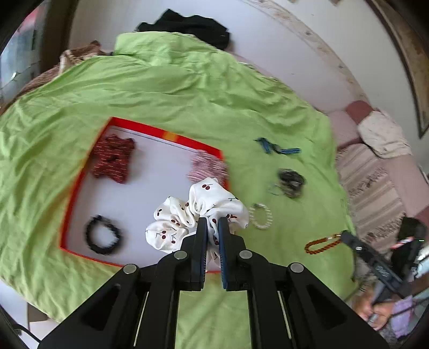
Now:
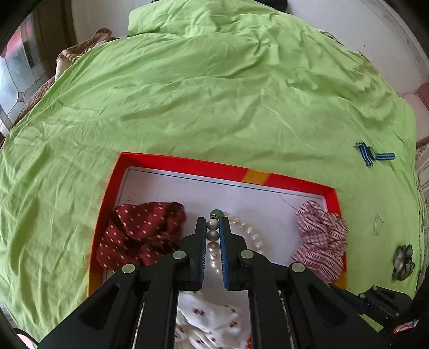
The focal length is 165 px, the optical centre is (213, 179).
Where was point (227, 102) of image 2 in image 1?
[165, 107]
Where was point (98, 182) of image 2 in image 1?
[95, 130]
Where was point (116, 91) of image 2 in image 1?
[105, 91]
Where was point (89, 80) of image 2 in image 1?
[88, 80]
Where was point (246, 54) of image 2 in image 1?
[185, 80]
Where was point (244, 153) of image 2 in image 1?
[168, 130]
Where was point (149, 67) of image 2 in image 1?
[126, 81]
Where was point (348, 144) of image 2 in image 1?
[248, 137]
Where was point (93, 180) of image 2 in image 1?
[92, 128]
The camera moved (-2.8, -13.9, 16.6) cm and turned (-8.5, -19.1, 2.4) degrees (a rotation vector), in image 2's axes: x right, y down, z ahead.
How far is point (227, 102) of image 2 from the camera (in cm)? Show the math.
Same point in image 1: (165, 107)
Lens distortion: too large to triangulate
Depth ≈ 24.1 cm
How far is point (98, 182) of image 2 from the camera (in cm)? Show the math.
Same point in image 1: (95, 130)
Lens distortion: too large to triangulate
Depth ≈ 14.6 cm
